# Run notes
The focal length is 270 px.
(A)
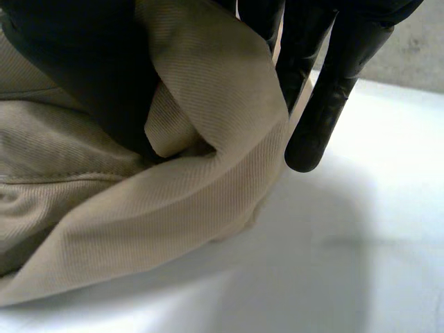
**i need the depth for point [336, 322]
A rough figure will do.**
9 cm

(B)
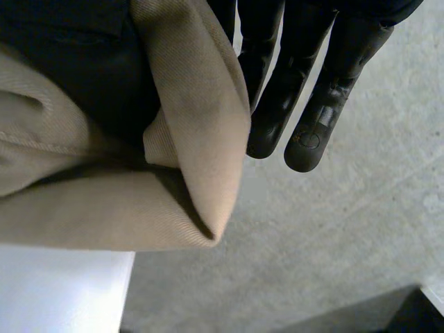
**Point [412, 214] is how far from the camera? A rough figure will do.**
71 cm

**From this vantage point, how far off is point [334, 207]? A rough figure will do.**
68 cm

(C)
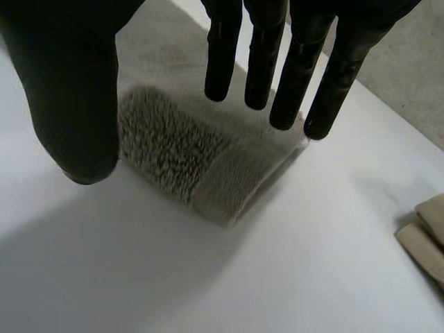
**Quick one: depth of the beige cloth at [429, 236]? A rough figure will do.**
22 cm

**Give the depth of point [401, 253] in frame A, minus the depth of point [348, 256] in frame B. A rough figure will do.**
-65 cm

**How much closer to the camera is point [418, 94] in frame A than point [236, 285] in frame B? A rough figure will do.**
34 cm

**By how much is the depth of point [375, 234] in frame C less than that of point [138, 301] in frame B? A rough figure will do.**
57 cm

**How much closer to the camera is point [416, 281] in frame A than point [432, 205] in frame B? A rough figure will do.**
59 cm

